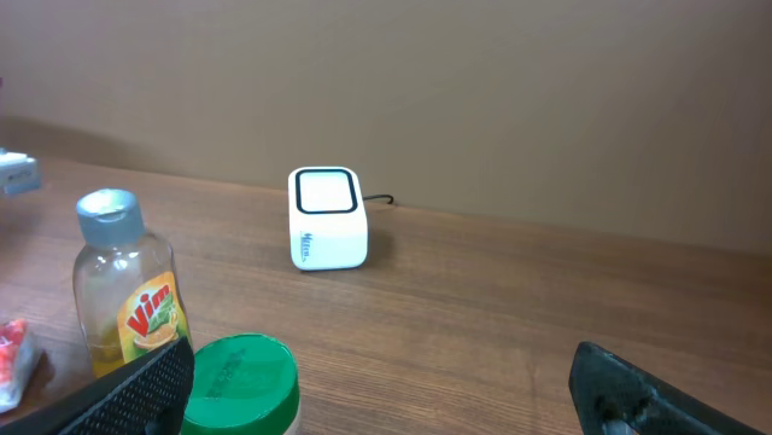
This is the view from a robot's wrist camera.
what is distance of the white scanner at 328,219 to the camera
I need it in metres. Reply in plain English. The camera is separated from the white scanner at 328,219 by 0.447m.
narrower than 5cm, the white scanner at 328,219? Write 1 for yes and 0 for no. 0
